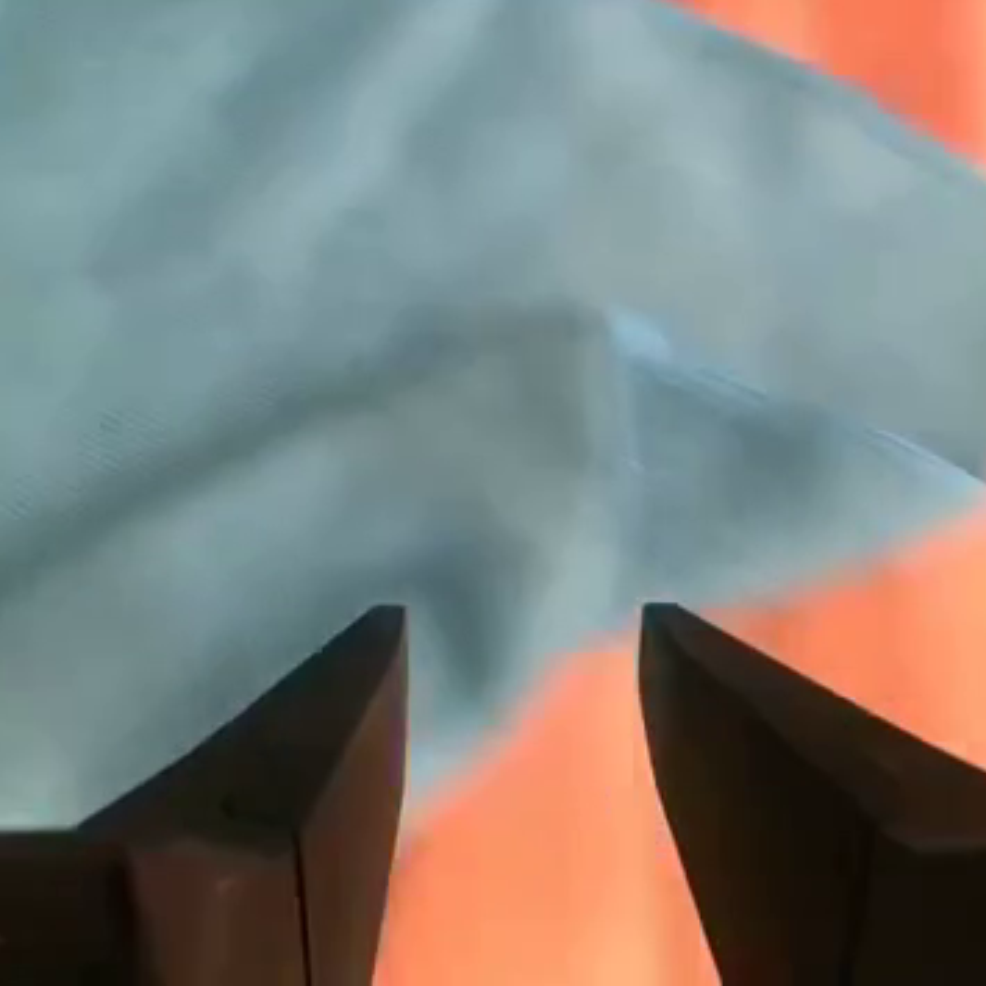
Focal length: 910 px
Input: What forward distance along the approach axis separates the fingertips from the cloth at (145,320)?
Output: 7.5 cm
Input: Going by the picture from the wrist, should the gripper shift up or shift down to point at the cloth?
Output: Up
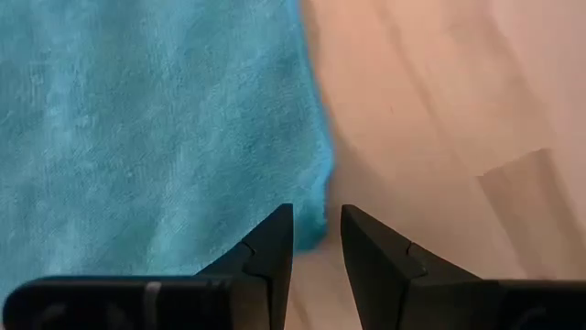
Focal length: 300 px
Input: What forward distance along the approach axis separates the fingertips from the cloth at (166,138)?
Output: 2.4 cm
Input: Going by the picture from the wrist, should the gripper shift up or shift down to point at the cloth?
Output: Up
